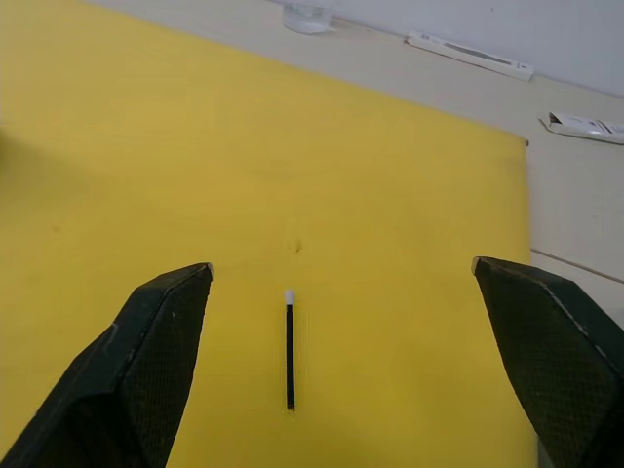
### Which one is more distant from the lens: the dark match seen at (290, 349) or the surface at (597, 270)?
It would be the surface at (597, 270).

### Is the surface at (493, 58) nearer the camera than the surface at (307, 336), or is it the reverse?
The nearer one is the surface at (307, 336).

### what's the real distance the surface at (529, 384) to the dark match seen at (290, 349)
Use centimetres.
Estimated: 10.1 cm.

